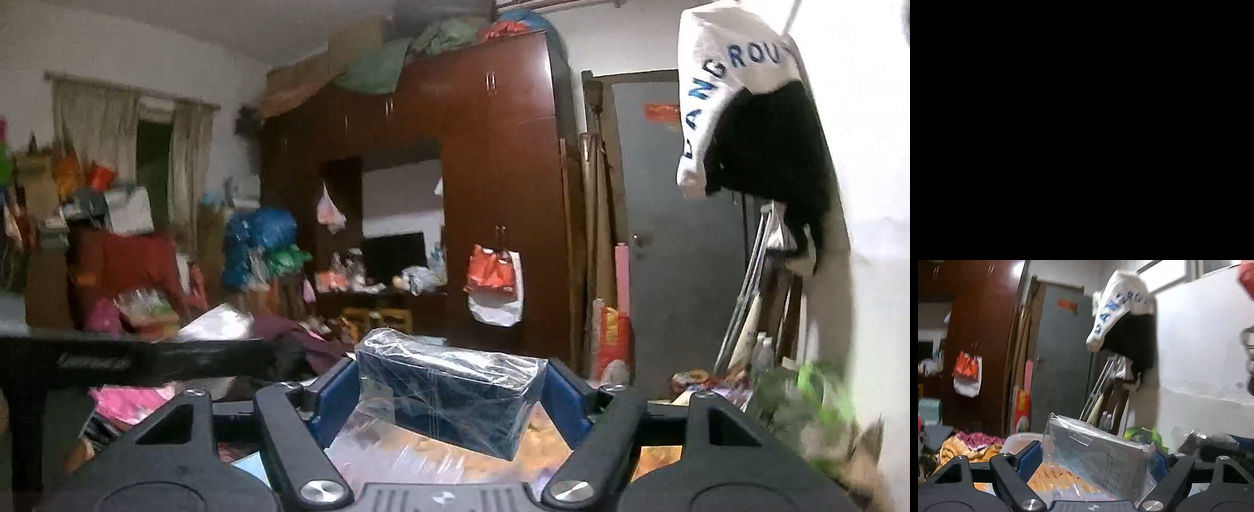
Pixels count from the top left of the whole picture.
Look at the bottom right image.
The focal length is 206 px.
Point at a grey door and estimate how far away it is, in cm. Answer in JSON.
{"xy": [1061, 356], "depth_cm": 263.5}
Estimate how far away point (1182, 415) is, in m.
1.06
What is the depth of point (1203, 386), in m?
0.93
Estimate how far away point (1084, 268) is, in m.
2.68
